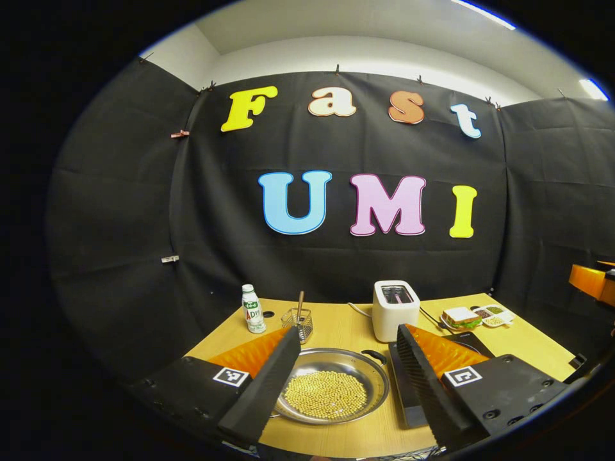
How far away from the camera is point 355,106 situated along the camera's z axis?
0.87m

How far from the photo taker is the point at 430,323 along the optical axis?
0.58 m

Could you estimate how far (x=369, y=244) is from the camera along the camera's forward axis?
0.90 m

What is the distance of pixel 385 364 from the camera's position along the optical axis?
15.89 inches

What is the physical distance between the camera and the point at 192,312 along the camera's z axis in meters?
0.92

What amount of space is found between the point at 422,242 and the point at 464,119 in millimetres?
916

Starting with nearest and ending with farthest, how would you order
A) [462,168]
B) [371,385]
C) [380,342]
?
[371,385]
[380,342]
[462,168]

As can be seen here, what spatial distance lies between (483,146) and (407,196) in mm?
702

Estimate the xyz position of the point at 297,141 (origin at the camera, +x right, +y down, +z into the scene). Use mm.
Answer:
(-65, -487, 916)

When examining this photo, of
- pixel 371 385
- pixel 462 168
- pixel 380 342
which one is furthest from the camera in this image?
pixel 462 168

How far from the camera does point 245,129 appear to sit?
960mm

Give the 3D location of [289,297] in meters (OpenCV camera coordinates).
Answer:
(-0.094, 0.360, 0.933)

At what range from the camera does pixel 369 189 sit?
89.0 centimetres

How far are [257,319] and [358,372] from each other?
373 mm

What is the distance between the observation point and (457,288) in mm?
838

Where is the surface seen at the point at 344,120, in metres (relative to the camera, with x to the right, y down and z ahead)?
(0.160, -0.628, 0.882)

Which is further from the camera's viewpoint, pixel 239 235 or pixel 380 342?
pixel 239 235

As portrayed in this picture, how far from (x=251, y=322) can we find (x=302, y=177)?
71.7 cm

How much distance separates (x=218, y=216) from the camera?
37.78 inches

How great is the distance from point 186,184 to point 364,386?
1.25 m

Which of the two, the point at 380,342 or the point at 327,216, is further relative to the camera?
the point at 327,216

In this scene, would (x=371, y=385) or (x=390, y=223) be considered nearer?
(x=371, y=385)

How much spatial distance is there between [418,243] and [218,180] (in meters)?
1.07
